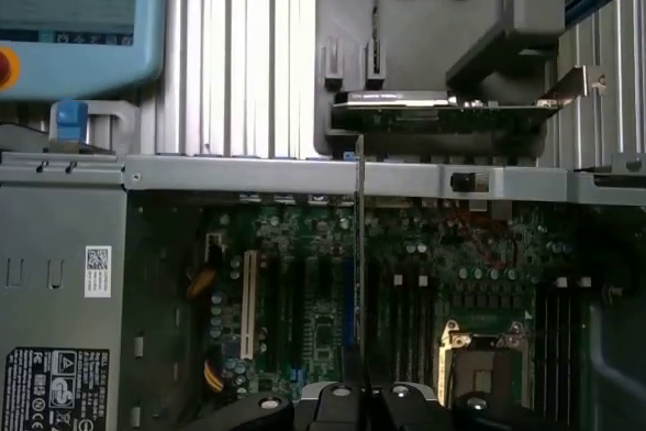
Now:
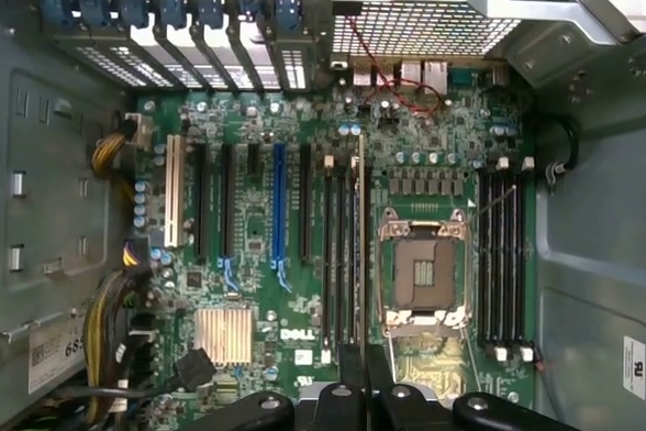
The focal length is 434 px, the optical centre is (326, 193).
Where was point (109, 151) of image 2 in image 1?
[203, 286]
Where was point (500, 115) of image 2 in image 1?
[556, 232]
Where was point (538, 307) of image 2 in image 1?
[592, 417]
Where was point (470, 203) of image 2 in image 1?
[527, 315]
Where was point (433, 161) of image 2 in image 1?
[494, 277]
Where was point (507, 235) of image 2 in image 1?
[562, 347]
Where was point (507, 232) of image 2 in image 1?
[562, 344]
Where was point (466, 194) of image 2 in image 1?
[523, 306]
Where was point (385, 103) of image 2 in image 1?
[450, 223]
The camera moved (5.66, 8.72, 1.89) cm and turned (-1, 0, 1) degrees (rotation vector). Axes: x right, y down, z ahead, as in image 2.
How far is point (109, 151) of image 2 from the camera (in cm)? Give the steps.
Match in image 1: (203, 286)
Lens distortion: small
With the camera's turn undone = (203, 286) rotated by (1, 0, -1) degrees = (205, 280)
Parallax in y = 280 − 151 = 129 px
Pixels from centre = 280 − 193 = 87 px
Depth = (focal length × move down − pixels from centre × move ahead) / parallax = (434 × 8.72 − 87 × 1.89) / 129 = (3784.48 − 164.43) / 129 = 3620.05 / 129 = 28.1 cm
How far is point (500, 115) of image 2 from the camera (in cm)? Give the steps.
Match in image 1: (556, 232)
Lens distortion: small
With the camera's turn undone = (556, 232) rotated by (1, 0, -1) degrees = (556, 220)
Parallax in y = 220 − 115 = 105 px
Pixels from centre = 220 − 193 = 27 px
Depth = (focal length × move down − pixels from centre × move ahead) / parallax = (434 × 8.72 − 27 × 1.89) / 105 = (3784.48 − 51.03) / 105 = 3733.45 / 105 = 35.6 cm
